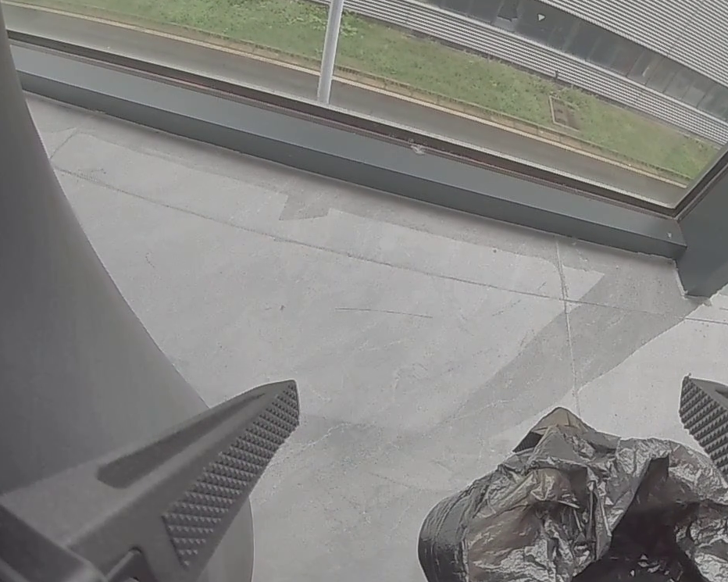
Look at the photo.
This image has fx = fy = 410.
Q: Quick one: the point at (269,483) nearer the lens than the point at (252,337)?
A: yes
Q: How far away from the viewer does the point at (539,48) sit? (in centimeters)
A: Roughly 43.6 cm from the viewpoint.
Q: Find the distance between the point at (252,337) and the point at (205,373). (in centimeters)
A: About 6.5 cm apart.
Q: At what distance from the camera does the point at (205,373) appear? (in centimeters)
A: Its depth is about 45.1 cm.
